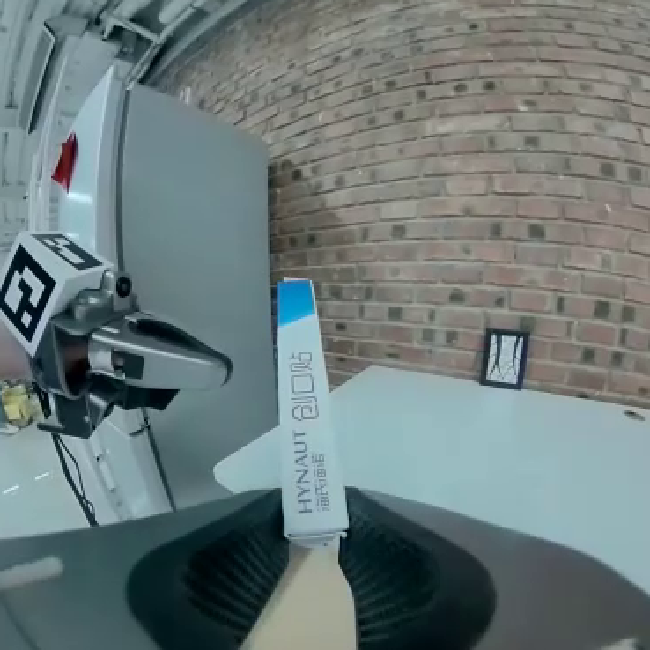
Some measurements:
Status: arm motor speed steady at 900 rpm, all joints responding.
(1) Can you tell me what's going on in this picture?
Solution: A gripper holds up a slim printed package near a white table by a brick wall, with another gripper bearing black-and-white markers on the left.
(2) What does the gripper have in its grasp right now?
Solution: A slim white and blue HYNAUT package
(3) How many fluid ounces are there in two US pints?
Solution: 32 fluid ounces
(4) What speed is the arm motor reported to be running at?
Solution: The arm motor is running at 900 rpm.
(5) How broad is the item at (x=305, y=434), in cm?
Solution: 2.2
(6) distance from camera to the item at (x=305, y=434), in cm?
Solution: 11.1
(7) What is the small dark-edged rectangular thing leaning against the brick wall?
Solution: A small black picture frame
